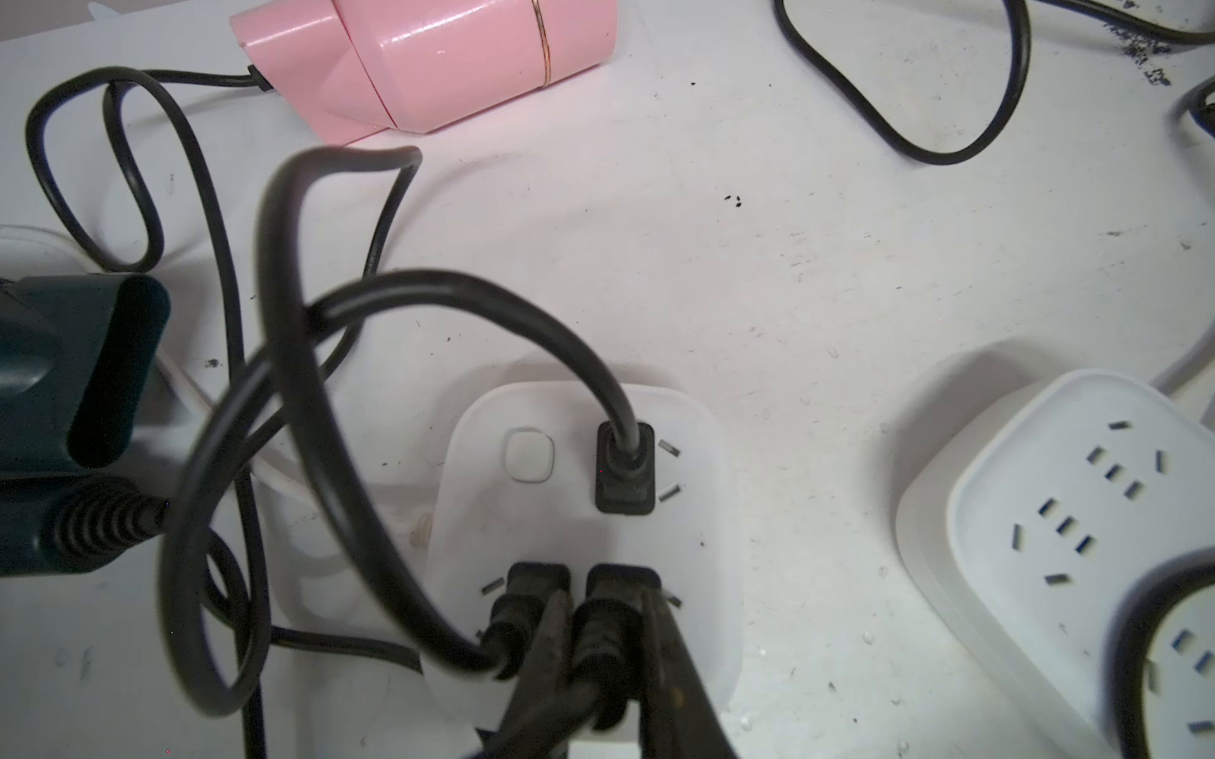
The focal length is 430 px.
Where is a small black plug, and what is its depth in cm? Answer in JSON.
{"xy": [626, 494], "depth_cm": 12.9}
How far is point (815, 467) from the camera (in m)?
0.16
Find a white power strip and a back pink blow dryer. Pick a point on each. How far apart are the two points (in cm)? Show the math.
White power strip: at (1065, 496), depth ≈ 13.0 cm
Back pink blow dryer: at (373, 64), depth ≈ 18.1 cm
Difference across the image ≈ 28.6 cm
Depth difference = 18.1 − 13.0 = 5.1 cm
Distance = √(difference across the image² + depth difference²) = √(28.6² + 5.1²) = 29.1 cm
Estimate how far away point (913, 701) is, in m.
0.14
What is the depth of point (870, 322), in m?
0.18
